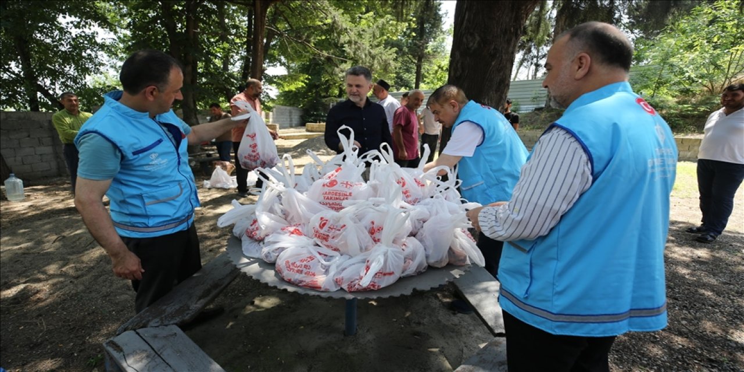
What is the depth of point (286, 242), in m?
1.92
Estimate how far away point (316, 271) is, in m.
1.77
